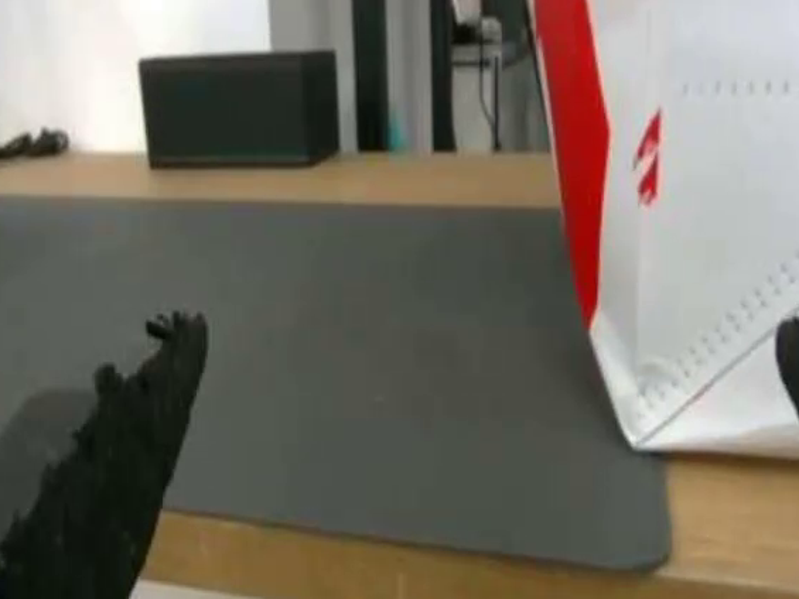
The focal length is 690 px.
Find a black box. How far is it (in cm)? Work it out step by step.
Pixel: (238, 108)
Endpoints: (144, 112), (337, 107)
Size in pixels = sqrt((337 - 144)^2 + (112 - 107)^2) = 193 px
Actual size ≈ 22.4 cm
Distance = focal length * actual size / size in pixels = 690 * 22.4 / 193 = 80.1 cm
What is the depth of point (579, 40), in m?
0.237
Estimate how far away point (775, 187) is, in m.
0.220
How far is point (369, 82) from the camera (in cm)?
100.6
